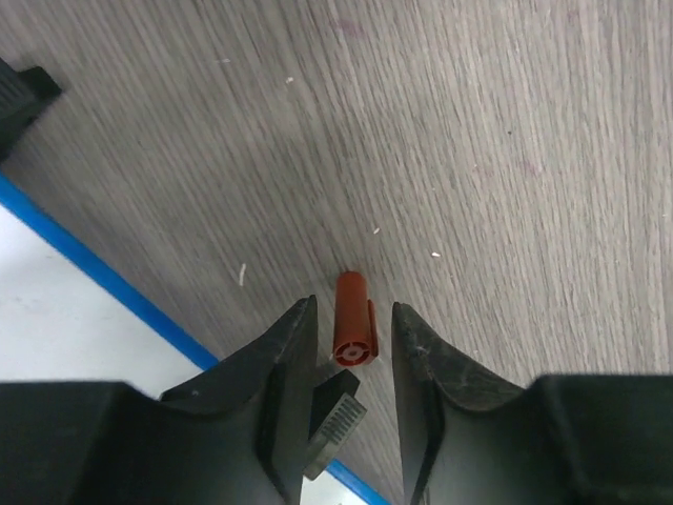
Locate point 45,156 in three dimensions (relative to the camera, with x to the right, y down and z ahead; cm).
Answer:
(-9.3, -3.1, 14.9)

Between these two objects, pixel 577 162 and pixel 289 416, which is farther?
pixel 577 162

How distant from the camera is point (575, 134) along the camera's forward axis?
143 millimetres

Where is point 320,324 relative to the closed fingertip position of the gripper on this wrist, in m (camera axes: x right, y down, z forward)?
(-0.012, 0.009, 0.027)

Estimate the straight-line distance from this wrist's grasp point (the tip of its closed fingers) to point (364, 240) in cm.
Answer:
2.6

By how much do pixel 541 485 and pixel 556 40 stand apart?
136mm

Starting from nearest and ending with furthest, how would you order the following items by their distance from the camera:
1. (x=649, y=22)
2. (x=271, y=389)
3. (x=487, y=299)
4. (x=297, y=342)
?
(x=271, y=389) < (x=297, y=342) < (x=649, y=22) < (x=487, y=299)

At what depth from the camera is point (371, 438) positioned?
8.02 inches

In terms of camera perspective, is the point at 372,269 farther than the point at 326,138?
Yes

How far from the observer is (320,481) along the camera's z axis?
0.563 ft

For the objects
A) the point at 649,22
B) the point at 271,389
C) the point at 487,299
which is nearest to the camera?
the point at 271,389

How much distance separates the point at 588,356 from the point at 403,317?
10.8cm

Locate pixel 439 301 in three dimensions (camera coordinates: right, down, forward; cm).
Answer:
(3.9, 1.9, 17.1)

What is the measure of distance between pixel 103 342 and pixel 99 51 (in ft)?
0.277

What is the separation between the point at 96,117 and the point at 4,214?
4.0 centimetres

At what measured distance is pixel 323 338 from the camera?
179 millimetres

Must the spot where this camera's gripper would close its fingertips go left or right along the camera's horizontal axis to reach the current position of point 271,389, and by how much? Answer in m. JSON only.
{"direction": "left", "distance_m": 0.017}

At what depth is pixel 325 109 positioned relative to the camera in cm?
14.1

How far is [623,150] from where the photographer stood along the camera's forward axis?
0.145 metres

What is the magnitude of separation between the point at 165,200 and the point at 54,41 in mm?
54

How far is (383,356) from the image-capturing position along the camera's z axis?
0.602 ft

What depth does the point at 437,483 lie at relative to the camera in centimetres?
6.2

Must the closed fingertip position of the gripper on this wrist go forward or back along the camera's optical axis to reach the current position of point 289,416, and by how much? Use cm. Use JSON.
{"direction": "back", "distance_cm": 6.3}

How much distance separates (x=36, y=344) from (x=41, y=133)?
6.7 centimetres

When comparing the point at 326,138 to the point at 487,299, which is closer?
the point at 326,138

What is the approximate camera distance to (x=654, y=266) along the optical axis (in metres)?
0.163

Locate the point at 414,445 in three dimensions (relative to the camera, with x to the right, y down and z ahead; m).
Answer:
(0.014, 0.033, 0.078)
